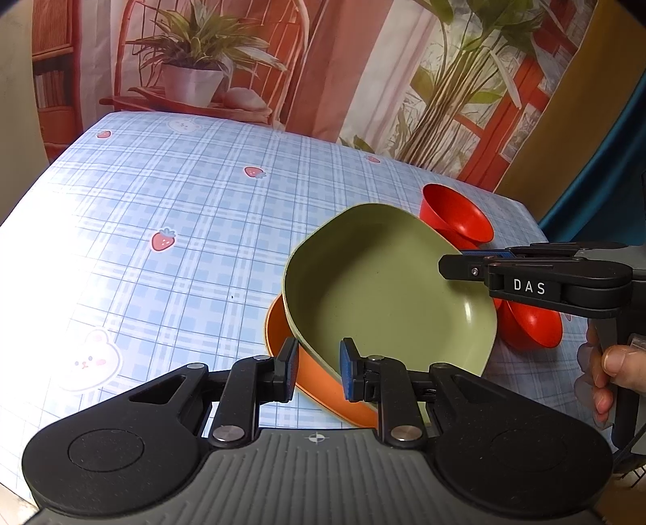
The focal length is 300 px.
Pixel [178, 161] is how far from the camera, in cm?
~36.5 cm

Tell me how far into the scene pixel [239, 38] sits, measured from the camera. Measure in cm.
~43.4 cm

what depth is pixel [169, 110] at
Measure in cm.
~54.6 cm

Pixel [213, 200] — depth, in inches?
~13.2 in

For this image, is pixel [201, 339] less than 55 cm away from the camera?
Yes

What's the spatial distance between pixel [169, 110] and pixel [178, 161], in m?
~0.308 m

